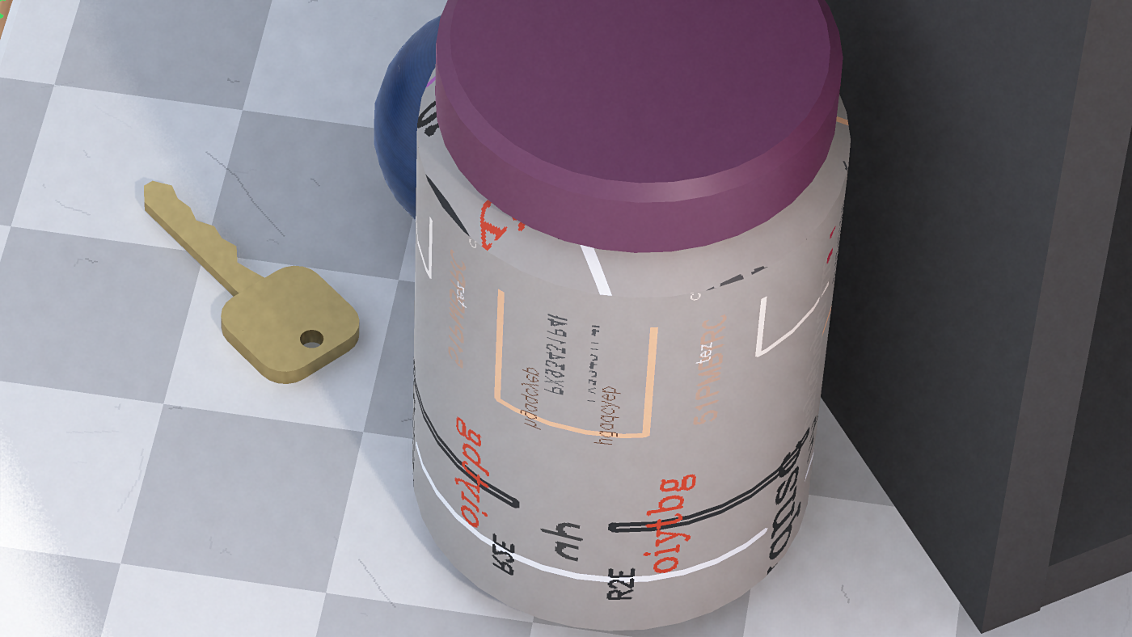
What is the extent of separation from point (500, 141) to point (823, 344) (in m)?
0.077

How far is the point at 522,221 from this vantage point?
2.213ft

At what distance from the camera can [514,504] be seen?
720mm

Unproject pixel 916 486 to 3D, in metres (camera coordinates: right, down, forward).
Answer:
(0.057, 0.027, 0.752)

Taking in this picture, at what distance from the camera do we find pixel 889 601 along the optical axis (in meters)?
0.751

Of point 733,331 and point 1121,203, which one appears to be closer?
point 733,331

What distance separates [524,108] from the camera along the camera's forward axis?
0.672 m

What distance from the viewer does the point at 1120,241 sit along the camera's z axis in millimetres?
789

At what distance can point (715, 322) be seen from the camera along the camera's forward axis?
0.684 m

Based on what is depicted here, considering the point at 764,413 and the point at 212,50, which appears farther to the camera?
the point at 212,50

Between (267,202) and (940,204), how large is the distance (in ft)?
0.478

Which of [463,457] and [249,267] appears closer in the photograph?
[463,457]

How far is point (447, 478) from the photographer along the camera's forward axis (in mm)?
731

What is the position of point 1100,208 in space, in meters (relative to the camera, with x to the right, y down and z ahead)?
(0.078, -0.016, 0.674)

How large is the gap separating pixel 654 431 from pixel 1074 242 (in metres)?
0.071

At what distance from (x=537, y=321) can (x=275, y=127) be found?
0.141 metres

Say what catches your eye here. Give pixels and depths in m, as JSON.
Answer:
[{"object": "jar", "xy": [623, 297], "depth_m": 0.675}]

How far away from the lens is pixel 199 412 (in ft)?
2.532
